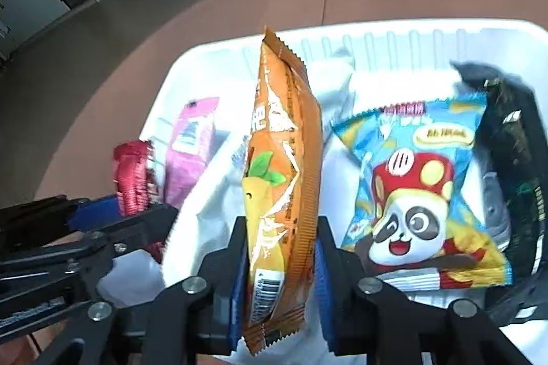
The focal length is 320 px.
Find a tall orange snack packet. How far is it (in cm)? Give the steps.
Location: (280, 184)
Edge pixels: (243, 190), (318, 196)
Size in the image = sqrt((318 - 243)^2 + (196 - 190)^2) = 75 px
Physical size: about 2.4 cm
Depth = focal length * physical size / size in the image = 320 * 2.4 / 75 = 10.2 cm
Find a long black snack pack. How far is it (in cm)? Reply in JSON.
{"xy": [512, 131], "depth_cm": 11.7}
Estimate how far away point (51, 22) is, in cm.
262.4
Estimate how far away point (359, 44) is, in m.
0.190
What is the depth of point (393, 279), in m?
0.112
